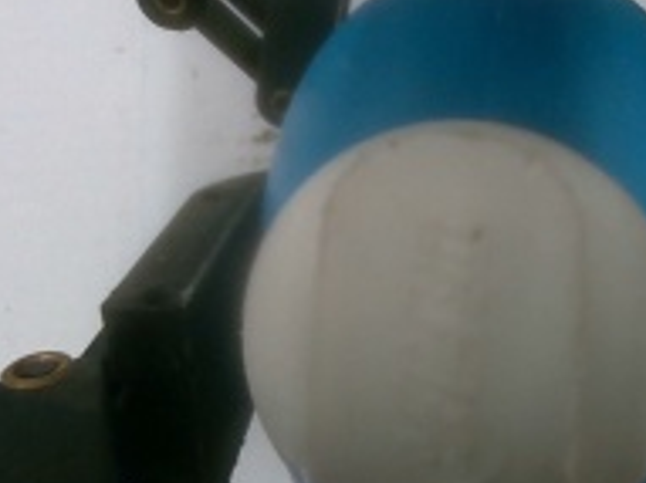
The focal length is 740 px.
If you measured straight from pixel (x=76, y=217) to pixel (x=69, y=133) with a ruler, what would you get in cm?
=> 4.1 cm
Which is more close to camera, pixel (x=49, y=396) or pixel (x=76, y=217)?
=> Pixel (x=49, y=396)
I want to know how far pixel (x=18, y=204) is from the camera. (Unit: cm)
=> 37.5 cm
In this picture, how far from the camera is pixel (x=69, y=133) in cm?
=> 36.8 cm
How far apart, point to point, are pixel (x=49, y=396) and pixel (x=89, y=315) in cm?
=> 29.9 cm
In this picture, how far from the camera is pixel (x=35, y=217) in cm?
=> 37.4 cm
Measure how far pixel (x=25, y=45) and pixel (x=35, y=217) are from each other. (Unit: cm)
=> 8.4 cm
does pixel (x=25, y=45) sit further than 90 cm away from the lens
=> No
